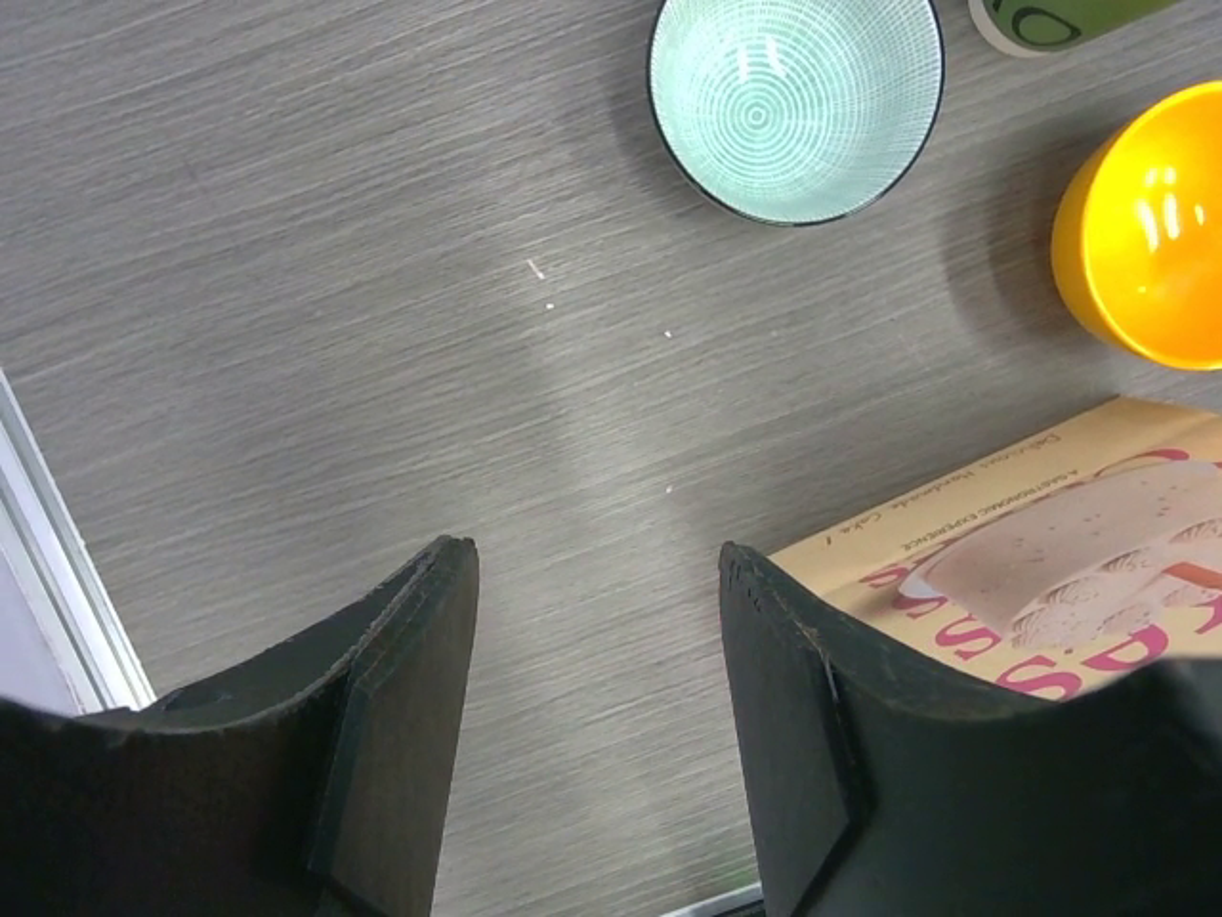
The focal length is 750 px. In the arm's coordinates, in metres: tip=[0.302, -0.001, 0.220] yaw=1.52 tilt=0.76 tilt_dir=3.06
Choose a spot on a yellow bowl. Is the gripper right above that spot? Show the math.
Yellow bowl: at (1138, 218)
Spot straight below the gripper: (586, 451)
Error right in the image: about 0.246 m
Error up in the image: about 0.106 m
Image right, in the arm's axes = (cos(yaw), sin(yaw)) = (cos(1.52), sin(1.52)) = (0.051, 0.999)
Image up, in the arm's axes = (-sin(yaw), cos(yaw)) = (-0.999, 0.051)
Move = error right * image right + error up * image up = 0.246 * (0.051, 0.999) + 0.106 * (-0.999, 0.051) = (-0.093, 0.251) m
Goal = tip + move = (0.302, -0.001) + (-0.093, 0.251) = (0.209, 0.250) m
Length of the move = sqrt((-0.093)^2 + 0.251^2) = 0.268 m
Lined up (within 0.02 m)? 0.268 >= 0.02, so no
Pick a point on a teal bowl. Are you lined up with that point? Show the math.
Teal bowl: at (795, 106)
Spot straight below the gripper: (586, 451)
Error right in the image: about 0.090 m
Error up in the image: about 0.152 m
Image right, in the arm's axes = (cos(yaw), sin(yaw)) = (cos(1.52), sin(1.52)) = (0.051, 0.999)
Image up, in the arm's axes = (-sin(yaw), cos(yaw)) = (-0.999, 0.051)
Move = error right * image right + error up * image up = 0.090 * (0.051, 0.999) + 0.152 * (-0.999, 0.051) = (-0.147, 0.098) m
Goal = tip + move = (0.302, -0.001) + (-0.147, 0.098) = (0.155, 0.097) m
Length of the move = sqrt((-0.147)^2 + 0.098^2) = 0.177 m
Lined up (within 0.02 m)? 0.177 >= 0.02, so no
